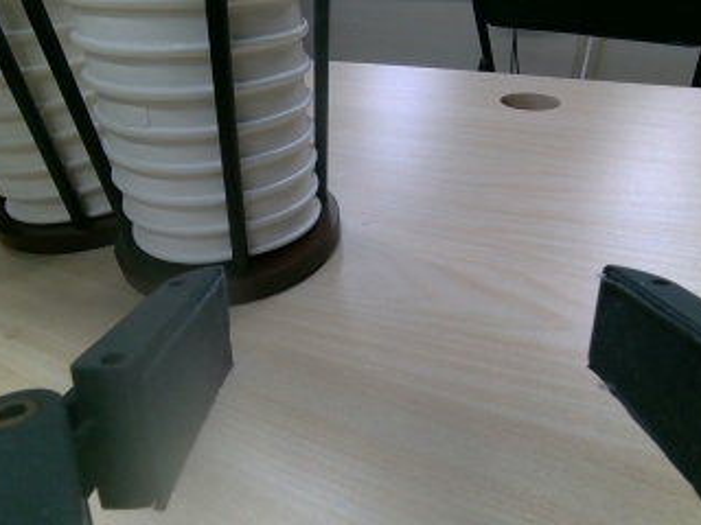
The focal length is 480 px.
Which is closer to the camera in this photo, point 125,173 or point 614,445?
point 614,445

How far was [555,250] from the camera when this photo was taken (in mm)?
221

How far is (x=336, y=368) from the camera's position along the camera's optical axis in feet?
0.563

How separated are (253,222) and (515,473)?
131mm

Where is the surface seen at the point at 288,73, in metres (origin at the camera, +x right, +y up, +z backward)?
(-0.023, 0.070, -0.177)

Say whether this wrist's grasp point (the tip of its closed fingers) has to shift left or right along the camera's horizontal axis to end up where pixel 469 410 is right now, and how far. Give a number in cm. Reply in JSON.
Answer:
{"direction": "right", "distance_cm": 2.5}

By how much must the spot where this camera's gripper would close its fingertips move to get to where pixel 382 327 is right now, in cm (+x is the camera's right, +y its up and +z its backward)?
(-0.1, -1.9, -7.5)

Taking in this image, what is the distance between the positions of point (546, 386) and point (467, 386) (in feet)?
0.087

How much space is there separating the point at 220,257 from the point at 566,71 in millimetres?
1466

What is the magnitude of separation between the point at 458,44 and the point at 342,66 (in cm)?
110.7

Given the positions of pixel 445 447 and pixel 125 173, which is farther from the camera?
pixel 125 173

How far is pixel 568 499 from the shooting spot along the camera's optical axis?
0.417 feet

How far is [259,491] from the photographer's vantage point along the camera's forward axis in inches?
5.38

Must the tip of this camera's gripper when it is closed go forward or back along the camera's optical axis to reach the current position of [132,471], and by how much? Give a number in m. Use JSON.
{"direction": "back", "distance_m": 0.046}

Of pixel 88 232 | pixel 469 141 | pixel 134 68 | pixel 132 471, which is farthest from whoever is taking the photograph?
pixel 469 141

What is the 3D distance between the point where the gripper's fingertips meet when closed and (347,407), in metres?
0.064

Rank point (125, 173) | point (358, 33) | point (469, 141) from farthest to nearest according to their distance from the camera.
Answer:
point (358, 33)
point (469, 141)
point (125, 173)

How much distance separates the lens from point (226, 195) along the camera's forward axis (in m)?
0.180

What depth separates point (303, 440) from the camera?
0.149 metres

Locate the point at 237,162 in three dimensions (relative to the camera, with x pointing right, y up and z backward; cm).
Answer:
(-4.0, 3.6, -17.3)

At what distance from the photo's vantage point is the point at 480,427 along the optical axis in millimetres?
148

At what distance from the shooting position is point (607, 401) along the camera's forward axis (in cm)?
15.1

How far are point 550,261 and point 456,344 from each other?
7.2cm

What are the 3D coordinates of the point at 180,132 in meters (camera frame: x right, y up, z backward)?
(-0.059, 0.046, -0.169)

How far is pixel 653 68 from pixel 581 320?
1.439 m

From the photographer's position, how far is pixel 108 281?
22.5cm

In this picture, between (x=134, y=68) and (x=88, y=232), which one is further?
(x=88, y=232)
